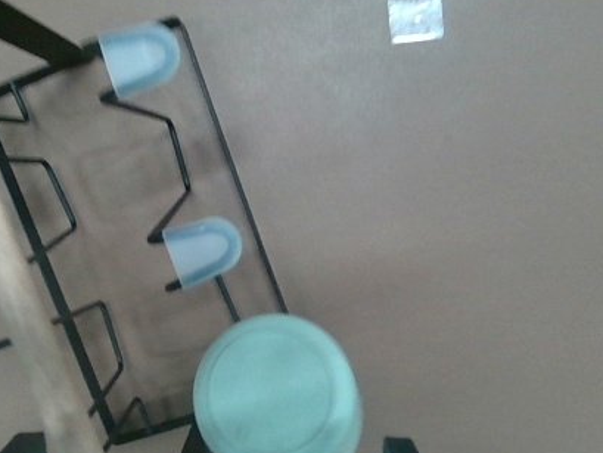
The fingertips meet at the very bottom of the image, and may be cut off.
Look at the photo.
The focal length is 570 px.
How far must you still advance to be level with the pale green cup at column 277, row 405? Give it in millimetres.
57 millimetres or so.
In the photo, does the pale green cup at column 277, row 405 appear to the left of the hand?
No
